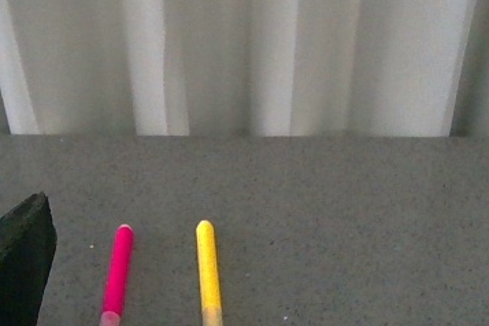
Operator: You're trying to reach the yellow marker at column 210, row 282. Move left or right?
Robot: left
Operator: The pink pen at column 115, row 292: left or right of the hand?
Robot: left
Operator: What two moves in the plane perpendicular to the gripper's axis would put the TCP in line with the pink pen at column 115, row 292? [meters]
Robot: 0.097 left, 0.294 down
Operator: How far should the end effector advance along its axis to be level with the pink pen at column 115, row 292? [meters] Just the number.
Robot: 0.224
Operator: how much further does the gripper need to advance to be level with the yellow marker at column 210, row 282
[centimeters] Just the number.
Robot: 23.3
